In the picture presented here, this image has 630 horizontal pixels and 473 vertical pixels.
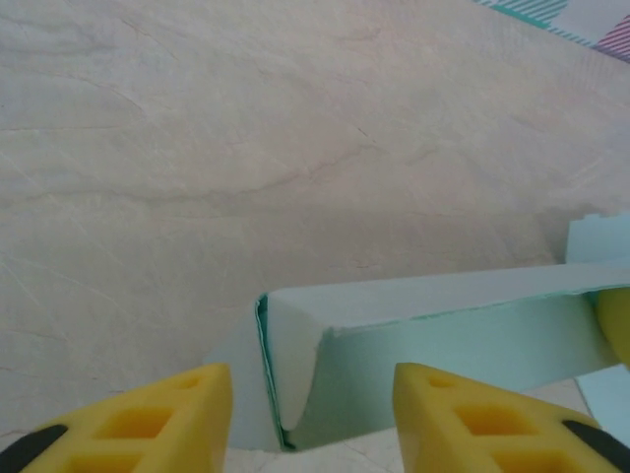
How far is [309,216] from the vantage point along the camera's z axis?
25.7 cm

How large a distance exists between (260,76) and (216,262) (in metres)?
0.157

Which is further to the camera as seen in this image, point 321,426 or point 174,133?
point 174,133

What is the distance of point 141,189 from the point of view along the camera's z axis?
227 mm

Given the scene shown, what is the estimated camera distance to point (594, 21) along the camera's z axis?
1.708ft

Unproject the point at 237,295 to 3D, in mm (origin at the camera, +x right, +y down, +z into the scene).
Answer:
(-41, 32, 219)

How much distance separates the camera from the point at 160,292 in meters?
0.206

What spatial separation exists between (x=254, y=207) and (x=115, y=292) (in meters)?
0.094

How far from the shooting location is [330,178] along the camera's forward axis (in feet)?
0.905

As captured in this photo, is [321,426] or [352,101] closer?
[321,426]

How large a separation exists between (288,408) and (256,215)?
0.521 feet

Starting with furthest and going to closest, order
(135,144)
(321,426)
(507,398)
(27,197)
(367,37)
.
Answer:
(367,37) > (135,144) > (27,197) > (321,426) > (507,398)

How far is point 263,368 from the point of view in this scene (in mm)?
107

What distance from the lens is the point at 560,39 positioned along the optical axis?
19.46 inches

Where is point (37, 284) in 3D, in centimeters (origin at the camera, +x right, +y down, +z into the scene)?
(-13.4, 2.3, 18.9)

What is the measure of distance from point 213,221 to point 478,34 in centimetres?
38.6

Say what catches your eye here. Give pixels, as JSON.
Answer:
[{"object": "box", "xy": [433, 335]}]

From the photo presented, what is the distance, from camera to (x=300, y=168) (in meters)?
0.272
